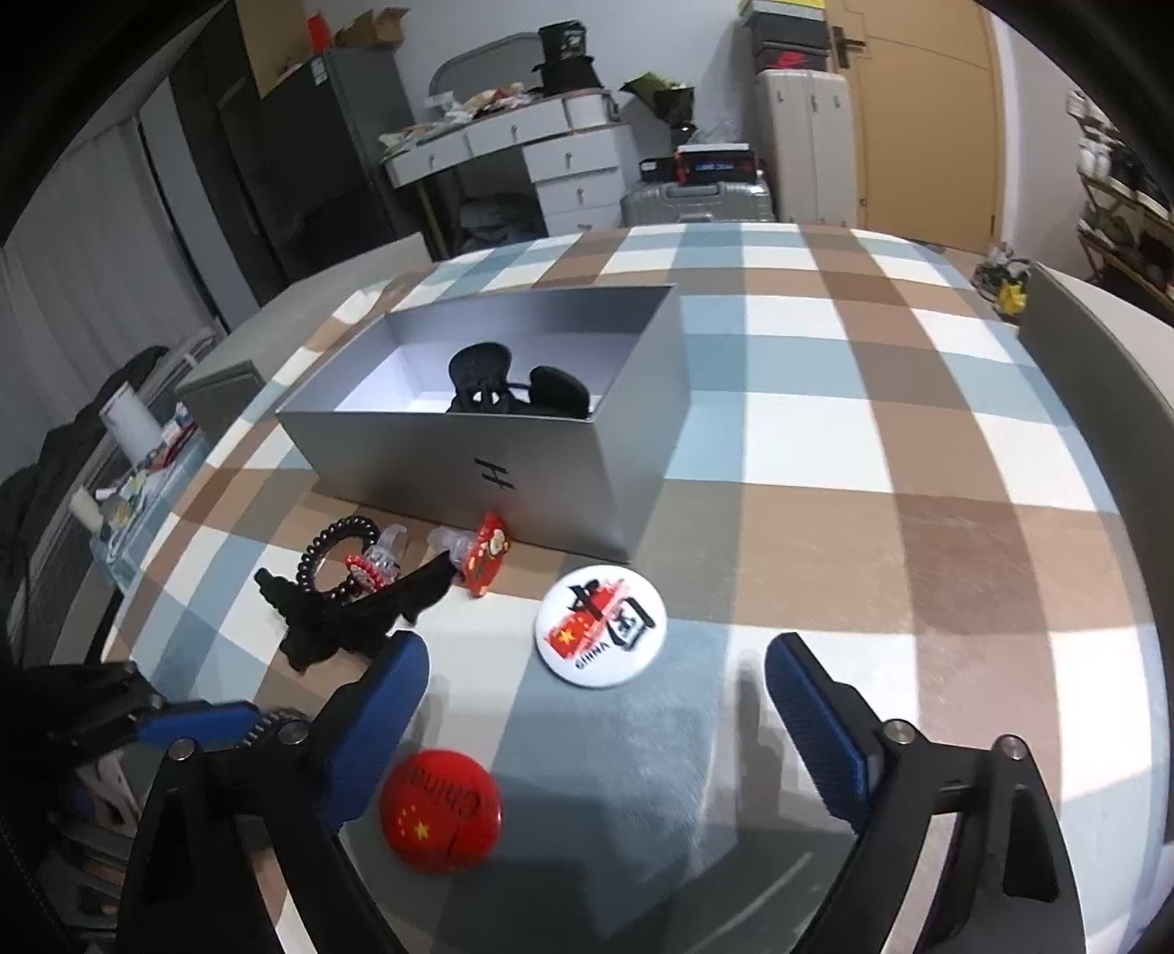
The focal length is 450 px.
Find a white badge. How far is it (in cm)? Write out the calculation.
Location: (600, 624)
Endpoints: (534, 626), (668, 626)
Size in pixels = 668 − 534 = 134 px
Physical size ≈ 4.4 cm
Depth = focal length × physical size / size in pixels = 450 × 4.4 / 134 = 14.8 cm
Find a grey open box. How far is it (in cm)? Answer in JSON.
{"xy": [513, 470], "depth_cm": 14.4}
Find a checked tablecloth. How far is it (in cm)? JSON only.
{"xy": [843, 439], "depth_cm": 18.1}
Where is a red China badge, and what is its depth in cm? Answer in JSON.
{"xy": [439, 812], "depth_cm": 10.7}
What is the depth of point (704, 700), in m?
0.125
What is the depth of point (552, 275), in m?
0.393
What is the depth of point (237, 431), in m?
0.346
